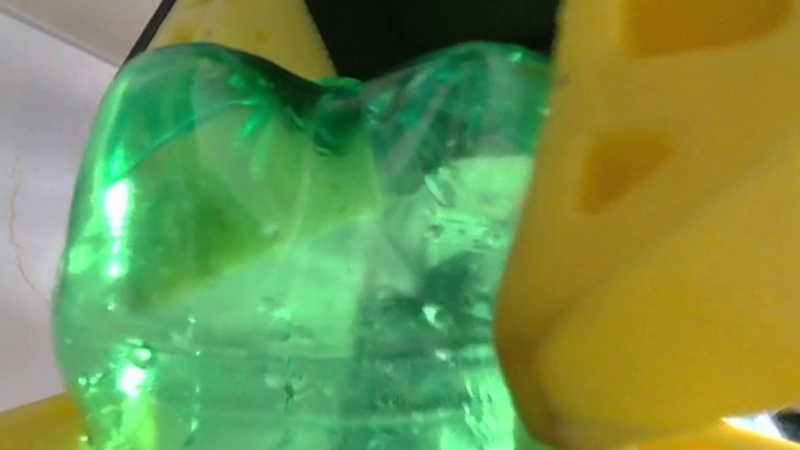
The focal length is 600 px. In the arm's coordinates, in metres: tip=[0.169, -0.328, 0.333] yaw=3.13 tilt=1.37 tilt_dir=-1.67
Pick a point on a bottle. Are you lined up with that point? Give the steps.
Bottle: at (293, 323)
Going straight down, the gripper lands at: (333, 407)
Gap right in the image ≈ -0.017 m
Gap up in the image ≈ -0.010 m, ignoring height (the point only appears above the landing spot because of the viewpoint)
Image right, in the arm's axes = (cos(yaw), sin(yaw)) = (cos(3.13), sin(3.13)) = (-1.000, 0.012)
Image up, in the arm's axes = (-sin(yaw), cos(yaw)) = (-0.012, -1.000)
Move = gap right · image right + gap up · image up = -0.017 · (-1.000, 0.012) + (-0.010) · (-0.012, -1.000) = (0.017, 0.010) m
Goal = tip + move = (0.169, -0.328) + (0.017, 0.010) = (0.186, -0.318) m
Length of the move = √(0.017² + 0.010²) = 0.01972 m
Lined up (within 0.02 m)? 0.01972 < 0.02, so yes
